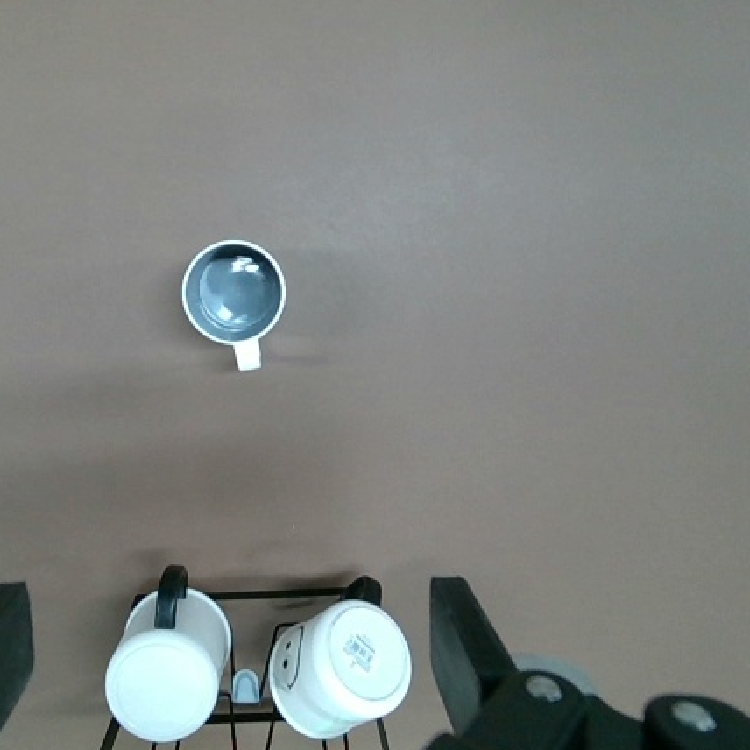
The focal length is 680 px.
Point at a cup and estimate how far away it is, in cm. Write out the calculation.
Pixel: (172, 652)
Endpoints: (122, 636), (219, 678)
Span in pixels = sqrt((219 - 122)**2 + (678 - 636)**2) = 106 px
Physical span ~ 8.1 cm
Distance = focal length * physical span / span in pixels = 680 * 8.1 / 106 = 52.0 cm
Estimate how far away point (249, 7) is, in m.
0.60
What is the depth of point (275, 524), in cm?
65.6
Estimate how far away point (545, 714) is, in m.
0.10
